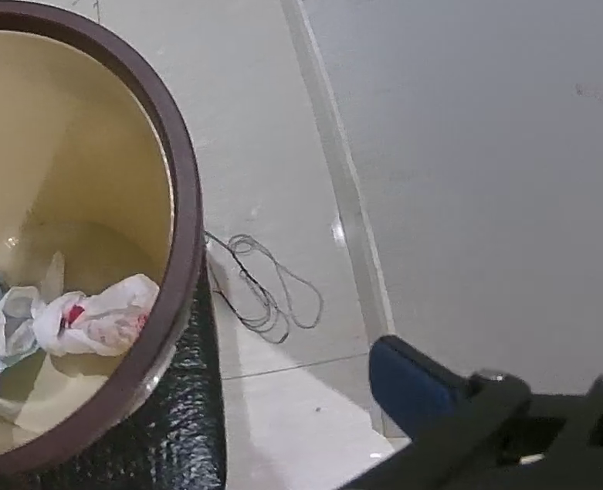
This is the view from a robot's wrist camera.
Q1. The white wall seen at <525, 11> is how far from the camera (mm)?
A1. 357

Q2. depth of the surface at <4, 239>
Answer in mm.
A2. 436

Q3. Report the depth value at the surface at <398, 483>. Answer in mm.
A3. 66

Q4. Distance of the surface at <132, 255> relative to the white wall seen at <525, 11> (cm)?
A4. 35.3

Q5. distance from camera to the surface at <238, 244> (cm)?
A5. 76.1

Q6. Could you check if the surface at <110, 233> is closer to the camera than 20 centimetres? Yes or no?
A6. No

